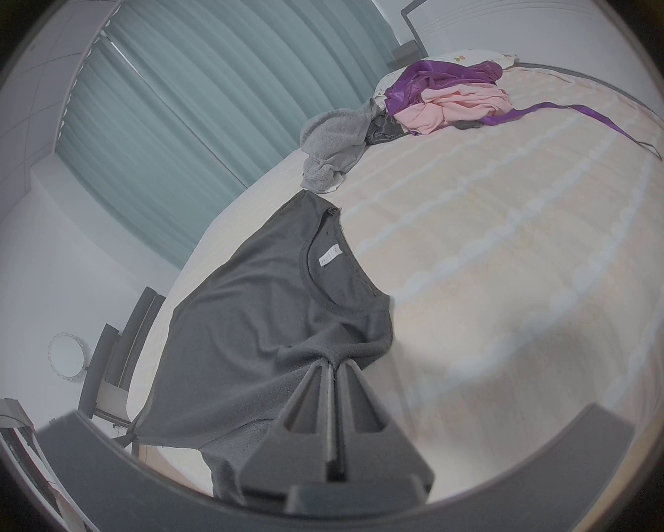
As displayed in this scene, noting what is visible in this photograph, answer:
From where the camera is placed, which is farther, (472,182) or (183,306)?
(183,306)

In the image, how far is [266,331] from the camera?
8.23 inches

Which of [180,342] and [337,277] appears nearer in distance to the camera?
[337,277]

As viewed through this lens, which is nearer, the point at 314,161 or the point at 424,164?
the point at 424,164

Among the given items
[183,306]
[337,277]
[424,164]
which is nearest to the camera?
[337,277]

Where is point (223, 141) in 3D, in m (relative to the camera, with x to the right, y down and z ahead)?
(-0.882, -1.012, 1.213)

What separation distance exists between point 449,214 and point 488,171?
0.086 m

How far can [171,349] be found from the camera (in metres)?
0.344

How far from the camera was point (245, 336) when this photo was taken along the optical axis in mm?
226

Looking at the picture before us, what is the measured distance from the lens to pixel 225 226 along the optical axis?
0.809 metres

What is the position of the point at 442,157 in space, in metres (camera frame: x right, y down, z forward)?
(0.163, -0.157, 0.225)

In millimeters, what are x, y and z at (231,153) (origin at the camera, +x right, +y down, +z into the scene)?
(-835, -937, 1292)

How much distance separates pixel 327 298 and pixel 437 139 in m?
0.327

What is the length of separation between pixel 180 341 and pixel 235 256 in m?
0.247

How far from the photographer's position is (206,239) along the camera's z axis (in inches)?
38.21

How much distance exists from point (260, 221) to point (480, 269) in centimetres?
50.3

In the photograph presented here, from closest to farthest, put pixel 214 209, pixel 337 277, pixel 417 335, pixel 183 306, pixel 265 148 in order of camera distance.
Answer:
pixel 417 335, pixel 337 277, pixel 183 306, pixel 265 148, pixel 214 209

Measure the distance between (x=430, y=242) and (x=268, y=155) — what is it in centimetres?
160.4

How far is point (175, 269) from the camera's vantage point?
2.130 meters

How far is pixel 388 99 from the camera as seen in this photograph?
32.2 centimetres

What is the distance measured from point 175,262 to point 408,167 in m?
2.867

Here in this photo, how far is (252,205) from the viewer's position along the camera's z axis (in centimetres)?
71.3

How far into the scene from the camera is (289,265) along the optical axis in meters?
0.265
